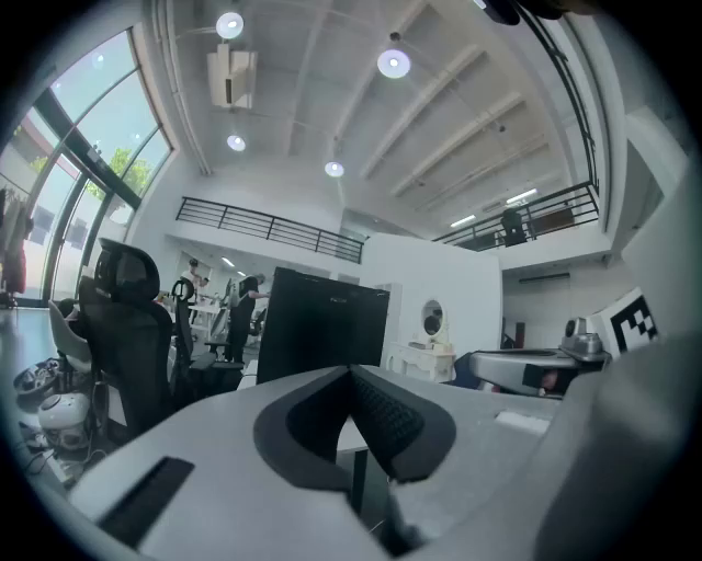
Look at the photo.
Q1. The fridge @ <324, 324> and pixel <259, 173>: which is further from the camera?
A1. Pixel <259, 173>

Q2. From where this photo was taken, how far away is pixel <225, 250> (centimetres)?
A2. 392.0 cm

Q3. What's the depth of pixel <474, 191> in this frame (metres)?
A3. 4.537 m

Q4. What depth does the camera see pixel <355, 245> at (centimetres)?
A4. 536.0 cm

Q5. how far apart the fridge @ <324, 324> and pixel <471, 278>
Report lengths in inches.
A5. 93.1 in

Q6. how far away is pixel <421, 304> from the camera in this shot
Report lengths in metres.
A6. 2.760 m

